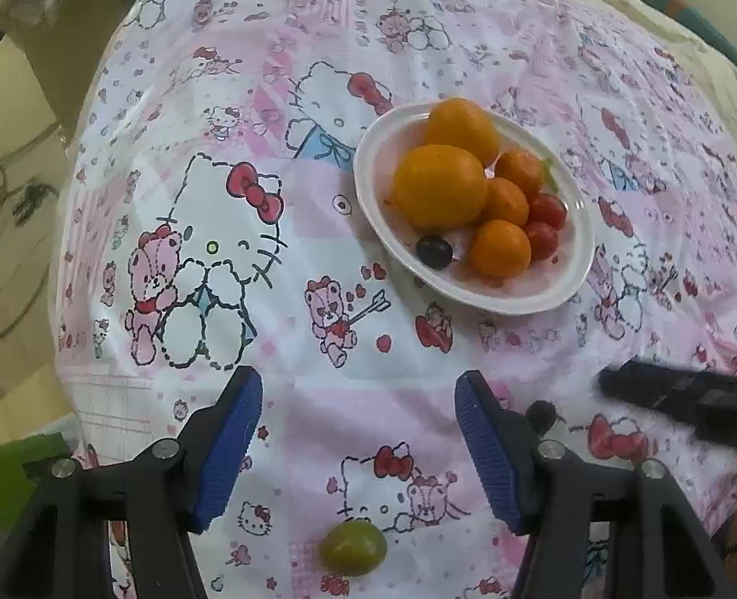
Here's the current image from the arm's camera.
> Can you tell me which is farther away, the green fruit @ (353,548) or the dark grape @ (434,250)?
the dark grape
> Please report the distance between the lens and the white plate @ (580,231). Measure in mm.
approx. 266 mm
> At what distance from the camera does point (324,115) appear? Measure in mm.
approx. 276 mm
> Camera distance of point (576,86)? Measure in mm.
approx. 368 mm
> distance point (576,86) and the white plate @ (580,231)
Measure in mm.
approx. 256 mm
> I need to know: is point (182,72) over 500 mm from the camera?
no
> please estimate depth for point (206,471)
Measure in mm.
approx. 70 mm
